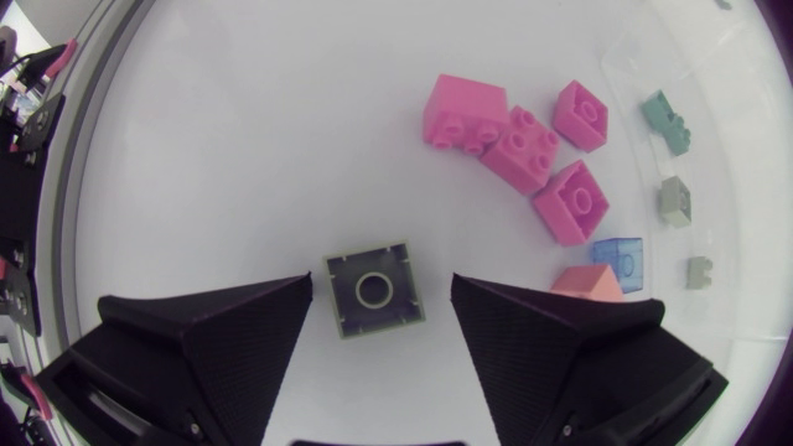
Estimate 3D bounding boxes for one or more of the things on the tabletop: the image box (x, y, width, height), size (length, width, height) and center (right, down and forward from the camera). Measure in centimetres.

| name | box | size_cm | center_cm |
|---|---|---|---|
| pink toy brick | [423, 74, 86, 81] | [3.3, 2.5, 3.0] | [2.9, -4.6, 12.1] |
| pink toy brick | [533, 160, 77, 87] | [4.0, 3.6, 2.3] | [9.1, -0.9, 12.8] |

